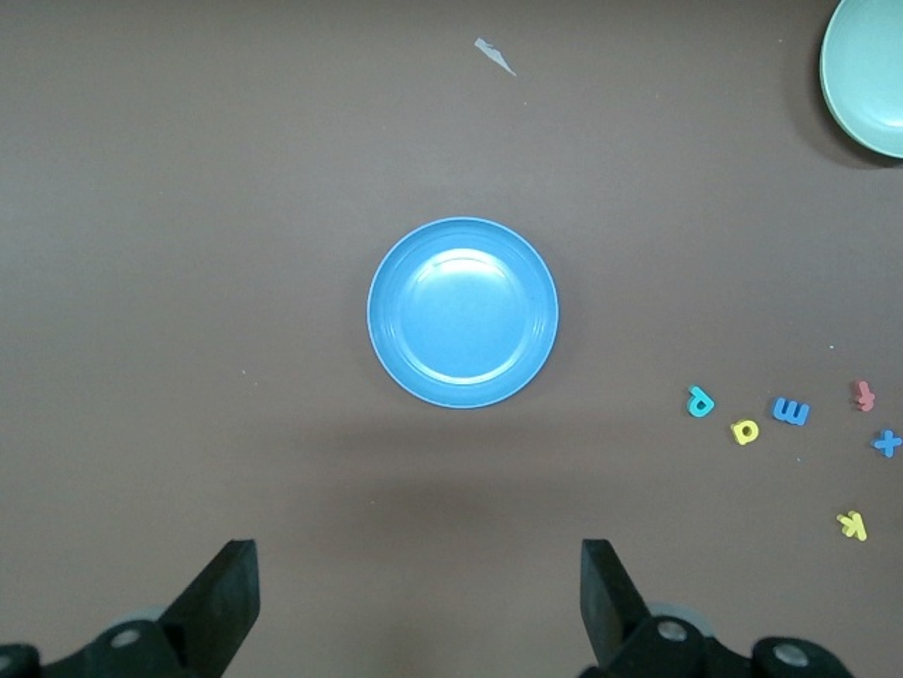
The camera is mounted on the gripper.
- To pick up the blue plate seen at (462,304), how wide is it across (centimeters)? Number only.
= 19.5
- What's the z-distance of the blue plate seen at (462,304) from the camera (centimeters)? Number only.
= 58.1
